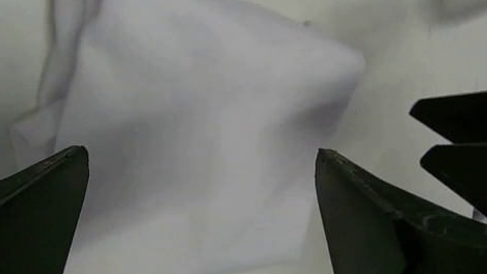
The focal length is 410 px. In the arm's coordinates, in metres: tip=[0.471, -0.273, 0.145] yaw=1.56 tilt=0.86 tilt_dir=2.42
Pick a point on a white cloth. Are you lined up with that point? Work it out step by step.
White cloth: at (203, 101)
Going straight down, the gripper lands at: (94, 100)
Error right in the picture ≈ 0.069 m
Error up in the picture ≈ -0.009 m
Picture right, in the arm's axes = (cos(yaw), sin(yaw)) = (cos(1.56), sin(1.56)) = (0.011, 1.000)
Picture up, in the arm's axes = (-sin(yaw), cos(yaw)) = (-1.000, 0.011)
Move = error right * picture right + error up * picture up = 0.069 * (0.011, 1.000) + (-0.009) * (-1.000, 0.011) = (0.010, 0.069) m
New position = tip + move = (0.471, -0.273) + (0.010, 0.069) = (0.481, -0.204) m
Length of the move = sqrt(0.010^2 + 0.069^2) = 0.070 m
Lined up (within 0.02 m)? 0.070 >= 0.02, so no
